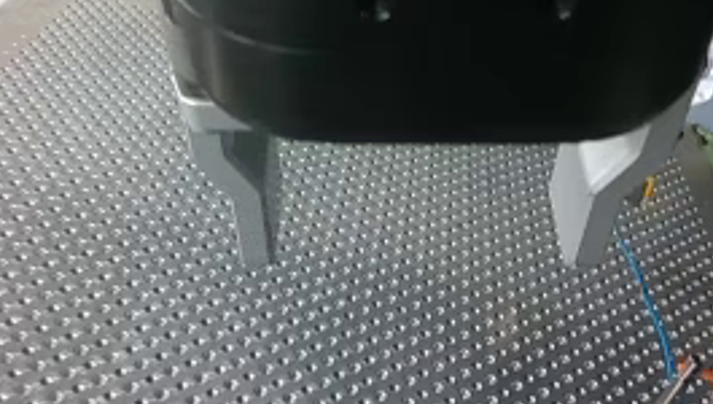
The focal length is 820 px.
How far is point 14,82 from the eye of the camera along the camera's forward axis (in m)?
0.769

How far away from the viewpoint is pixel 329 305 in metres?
0.622

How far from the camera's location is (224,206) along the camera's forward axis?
0.692m

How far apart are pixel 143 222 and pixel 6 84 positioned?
0.225 metres

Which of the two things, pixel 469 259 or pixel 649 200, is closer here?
pixel 469 259

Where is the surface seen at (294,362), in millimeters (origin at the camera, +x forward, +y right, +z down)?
(570, -43, 112)

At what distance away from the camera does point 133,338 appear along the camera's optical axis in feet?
1.823

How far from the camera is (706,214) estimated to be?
0.858 meters

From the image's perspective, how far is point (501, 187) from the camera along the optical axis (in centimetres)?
81.3

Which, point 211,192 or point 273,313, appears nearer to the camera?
point 273,313

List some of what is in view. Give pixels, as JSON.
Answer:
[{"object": "blue cable", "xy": [655, 319]}]

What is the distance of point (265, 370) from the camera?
1.840 ft

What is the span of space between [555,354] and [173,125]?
402 mm

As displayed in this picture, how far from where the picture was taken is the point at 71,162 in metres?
0.692

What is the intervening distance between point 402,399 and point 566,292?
0.210 m

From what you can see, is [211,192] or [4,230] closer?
[4,230]

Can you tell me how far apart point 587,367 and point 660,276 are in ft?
0.544

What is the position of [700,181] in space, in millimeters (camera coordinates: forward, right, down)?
(914, 385, -23)
